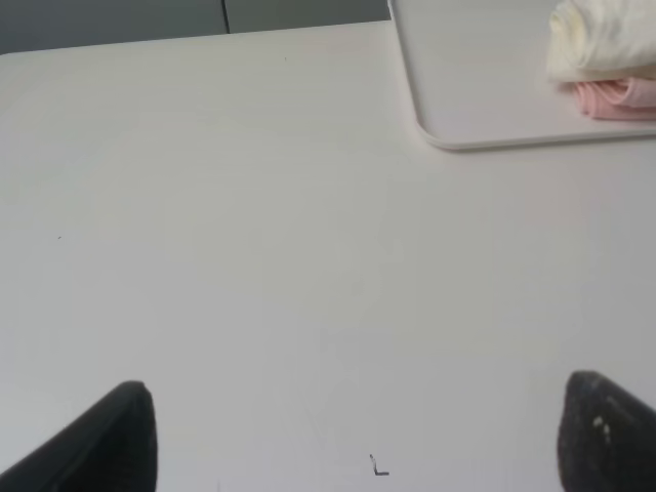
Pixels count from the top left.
Check which of pixel (453,358) and pixel (74,21) is farther from the camera.
(a) pixel (453,358) (b) pixel (74,21)
=> (b) pixel (74,21)
Check which of pixel (79,111) and pixel (603,311) is farther from the camera.
(a) pixel (79,111) (b) pixel (603,311)
=> (a) pixel (79,111)
Check which of pixel (599,297) and pixel (214,465) is farther from the camera.
(a) pixel (599,297) (b) pixel (214,465)
=> (a) pixel (599,297)
How far does pixel (85,373) lie from the point of view of this shot?
(a) 417 millimetres (b) 166 millimetres (c) 105 millimetres (d) 263 millimetres
=> (a) 417 millimetres
Can you estimate how far pixel (79,111) is from pixel (74,21)?
(a) 90 millimetres (b) 184 millimetres (c) 45 millimetres (d) 22 millimetres
=> (b) 184 millimetres
Please compute the straight-line distance between pixel (214,465) and pixel (453,358).
(a) 323 millimetres (b) 169 millimetres
=> (b) 169 millimetres
